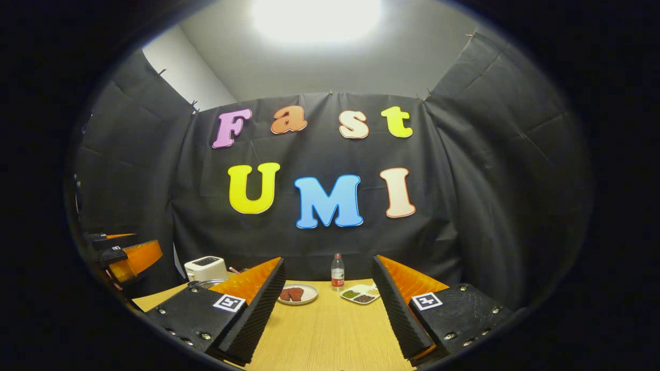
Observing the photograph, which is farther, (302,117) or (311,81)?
(311,81)

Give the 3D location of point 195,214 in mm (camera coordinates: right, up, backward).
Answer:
(-832, -199, -802)

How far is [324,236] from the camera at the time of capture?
849mm

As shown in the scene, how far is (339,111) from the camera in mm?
1071

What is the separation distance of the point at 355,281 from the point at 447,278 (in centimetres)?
55.5

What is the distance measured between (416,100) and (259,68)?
2.025 meters

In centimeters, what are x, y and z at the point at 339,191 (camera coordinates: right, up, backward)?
(5.1, -3.7, -90.6)

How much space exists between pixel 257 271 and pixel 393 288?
101mm

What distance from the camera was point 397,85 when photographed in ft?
6.921

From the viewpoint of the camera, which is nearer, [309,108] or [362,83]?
[309,108]

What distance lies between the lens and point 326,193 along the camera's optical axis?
906mm

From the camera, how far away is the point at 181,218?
75.8cm

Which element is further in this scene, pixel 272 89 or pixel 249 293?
pixel 272 89

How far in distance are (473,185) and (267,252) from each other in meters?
1.178

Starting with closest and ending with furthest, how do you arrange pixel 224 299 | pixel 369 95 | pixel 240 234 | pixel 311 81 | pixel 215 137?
1. pixel 224 299
2. pixel 240 234
3. pixel 215 137
4. pixel 369 95
5. pixel 311 81

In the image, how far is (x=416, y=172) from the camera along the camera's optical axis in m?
0.904

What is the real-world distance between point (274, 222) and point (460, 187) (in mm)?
1042

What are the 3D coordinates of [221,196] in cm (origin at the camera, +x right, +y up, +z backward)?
(-64.5, -7.1, -87.1)

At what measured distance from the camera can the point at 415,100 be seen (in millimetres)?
1103

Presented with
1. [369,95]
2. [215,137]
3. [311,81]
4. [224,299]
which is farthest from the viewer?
[311,81]

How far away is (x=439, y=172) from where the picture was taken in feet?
2.805

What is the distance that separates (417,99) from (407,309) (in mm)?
1524

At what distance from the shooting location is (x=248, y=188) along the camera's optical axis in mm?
908
